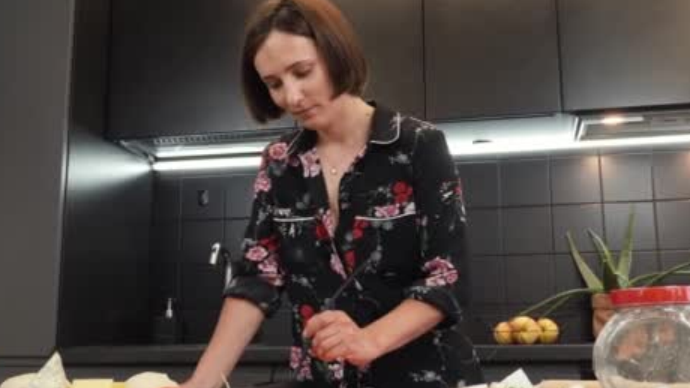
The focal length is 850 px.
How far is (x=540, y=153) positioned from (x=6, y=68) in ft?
5.60

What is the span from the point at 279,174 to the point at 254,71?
0.20 metres

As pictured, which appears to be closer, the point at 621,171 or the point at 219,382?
the point at 219,382

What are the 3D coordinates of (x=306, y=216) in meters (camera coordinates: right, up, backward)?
(-0.07, -0.04, -1.60)

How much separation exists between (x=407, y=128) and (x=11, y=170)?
1.45 meters

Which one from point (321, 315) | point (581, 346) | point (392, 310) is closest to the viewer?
point (321, 315)

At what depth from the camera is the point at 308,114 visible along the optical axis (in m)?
1.51

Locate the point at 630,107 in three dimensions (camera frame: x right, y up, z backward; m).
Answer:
(0.82, 0.25, -2.45)

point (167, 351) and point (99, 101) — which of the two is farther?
point (99, 101)

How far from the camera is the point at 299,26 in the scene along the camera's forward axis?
1.49 metres

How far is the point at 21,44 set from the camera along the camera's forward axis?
2.61 meters

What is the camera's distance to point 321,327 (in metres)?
1.23

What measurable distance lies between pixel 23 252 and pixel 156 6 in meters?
0.93

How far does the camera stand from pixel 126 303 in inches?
110

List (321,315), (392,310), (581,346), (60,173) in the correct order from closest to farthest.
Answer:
(321,315) < (392,310) < (581,346) < (60,173)

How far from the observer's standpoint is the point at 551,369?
2.12m

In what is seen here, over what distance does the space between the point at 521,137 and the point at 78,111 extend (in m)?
1.39

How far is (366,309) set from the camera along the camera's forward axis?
1.55m

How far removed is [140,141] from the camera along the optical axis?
279cm

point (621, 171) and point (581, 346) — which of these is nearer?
point (581, 346)

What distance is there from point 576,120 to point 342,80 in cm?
126

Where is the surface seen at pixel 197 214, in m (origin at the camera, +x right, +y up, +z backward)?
(-0.51, -0.07, -2.96)

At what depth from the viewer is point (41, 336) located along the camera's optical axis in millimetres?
2403
